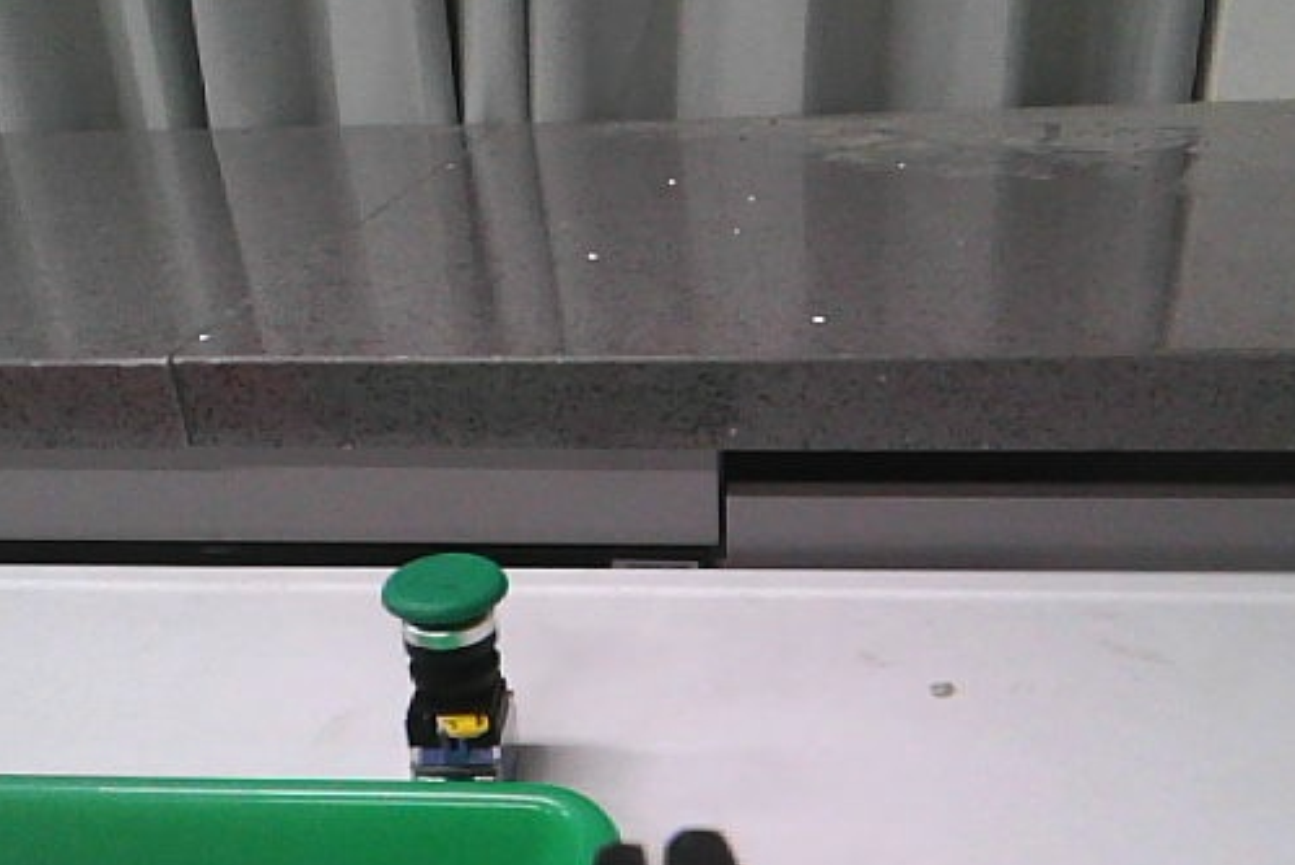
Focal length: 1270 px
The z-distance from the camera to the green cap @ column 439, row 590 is 38.9 cm.
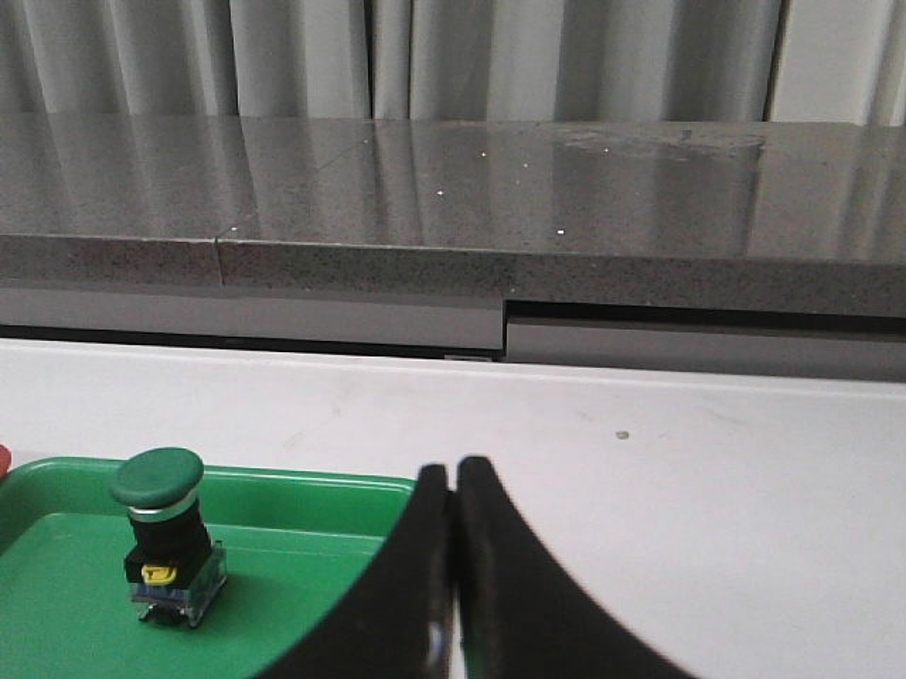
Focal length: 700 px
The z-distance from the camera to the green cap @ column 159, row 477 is 30.2 cm.
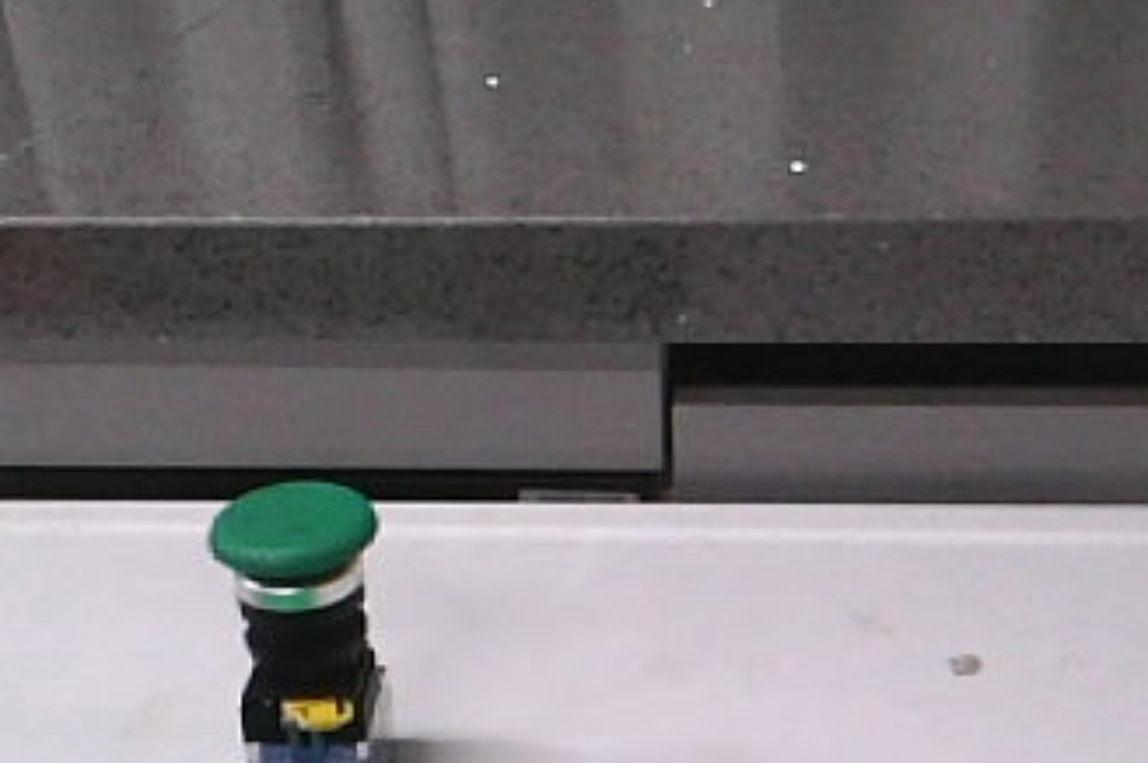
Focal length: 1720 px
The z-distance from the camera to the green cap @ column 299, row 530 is 39.0 cm.
